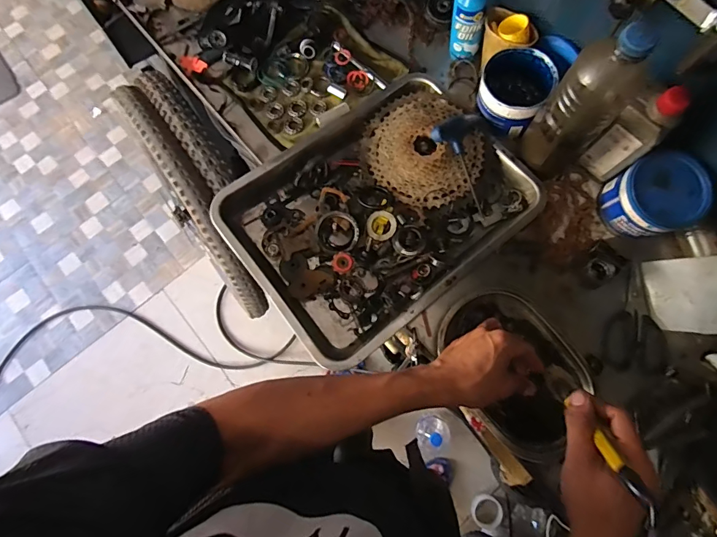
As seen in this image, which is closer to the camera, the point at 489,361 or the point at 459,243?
the point at 489,361

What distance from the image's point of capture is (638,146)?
19.81 inches

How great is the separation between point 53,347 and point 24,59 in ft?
3.996

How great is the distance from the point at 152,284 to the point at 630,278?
4.734 feet

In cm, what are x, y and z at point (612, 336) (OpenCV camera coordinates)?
(35.6, 9.3, 57.3)

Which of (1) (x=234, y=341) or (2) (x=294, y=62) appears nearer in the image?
(2) (x=294, y=62)

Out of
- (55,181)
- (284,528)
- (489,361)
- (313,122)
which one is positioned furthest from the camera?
(55,181)

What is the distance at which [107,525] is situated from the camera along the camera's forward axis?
236mm

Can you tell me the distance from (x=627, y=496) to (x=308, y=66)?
0.695 meters

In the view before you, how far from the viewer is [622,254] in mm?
585

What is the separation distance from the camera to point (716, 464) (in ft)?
1.578

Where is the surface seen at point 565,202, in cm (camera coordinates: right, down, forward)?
(31.1, -10.0, 60.7)

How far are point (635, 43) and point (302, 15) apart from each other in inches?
21.20

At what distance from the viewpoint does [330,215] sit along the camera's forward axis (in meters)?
0.586

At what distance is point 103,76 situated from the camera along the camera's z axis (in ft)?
5.707

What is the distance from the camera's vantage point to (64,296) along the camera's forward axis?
1.508 metres

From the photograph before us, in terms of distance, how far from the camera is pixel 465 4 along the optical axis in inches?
22.03

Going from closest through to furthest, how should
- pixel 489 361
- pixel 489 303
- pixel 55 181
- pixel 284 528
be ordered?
pixel 284 528, pixel 489 361, pixel 489 303, pixel 55 181

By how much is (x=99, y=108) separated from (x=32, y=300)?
767 mm

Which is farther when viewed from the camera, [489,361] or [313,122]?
[313,122]

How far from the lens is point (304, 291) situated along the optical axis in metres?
0.561

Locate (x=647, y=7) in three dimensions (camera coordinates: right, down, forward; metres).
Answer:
(0.299, -0.270, 0.404)

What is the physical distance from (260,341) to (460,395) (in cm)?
109.1
